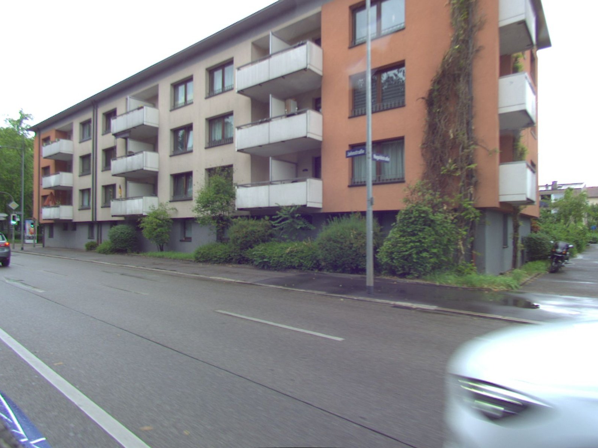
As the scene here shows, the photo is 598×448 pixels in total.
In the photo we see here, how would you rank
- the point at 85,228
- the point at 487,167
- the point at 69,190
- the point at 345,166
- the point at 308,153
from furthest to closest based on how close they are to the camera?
the point at 69,190
the point at 85,228
the point at 308,153
the point at 345,166
the point at 487,167

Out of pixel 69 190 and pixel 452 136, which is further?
pixel 69 190

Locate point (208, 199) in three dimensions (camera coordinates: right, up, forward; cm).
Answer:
(-422, 111, 1751)

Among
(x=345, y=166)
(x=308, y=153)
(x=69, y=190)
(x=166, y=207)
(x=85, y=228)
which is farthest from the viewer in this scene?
(x=69, y=190)

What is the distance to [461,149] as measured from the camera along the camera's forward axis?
39.1ft

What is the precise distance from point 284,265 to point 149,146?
645 inches

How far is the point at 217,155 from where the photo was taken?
20169 mm

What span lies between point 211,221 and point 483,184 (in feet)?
39.7

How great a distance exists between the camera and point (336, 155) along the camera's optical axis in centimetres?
1533

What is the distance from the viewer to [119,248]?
2451 cm

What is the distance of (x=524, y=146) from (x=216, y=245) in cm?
1381

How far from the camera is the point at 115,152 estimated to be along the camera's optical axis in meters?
30.7

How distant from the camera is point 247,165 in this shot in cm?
1868

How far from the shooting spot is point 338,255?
12855mm

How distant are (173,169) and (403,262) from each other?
16444 millimetres

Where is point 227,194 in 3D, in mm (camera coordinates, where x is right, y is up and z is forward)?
(-3428, 1387, 17883)

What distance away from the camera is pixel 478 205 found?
39.1ft

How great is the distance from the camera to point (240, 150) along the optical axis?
1776 cm

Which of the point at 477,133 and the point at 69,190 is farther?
the point at 69,190

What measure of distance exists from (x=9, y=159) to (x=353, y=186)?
2325 inches

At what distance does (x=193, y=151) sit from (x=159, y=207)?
186 inches

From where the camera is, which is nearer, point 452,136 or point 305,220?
point 452,136

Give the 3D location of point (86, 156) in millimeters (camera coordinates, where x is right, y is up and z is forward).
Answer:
(-17708, 5434, 31318)
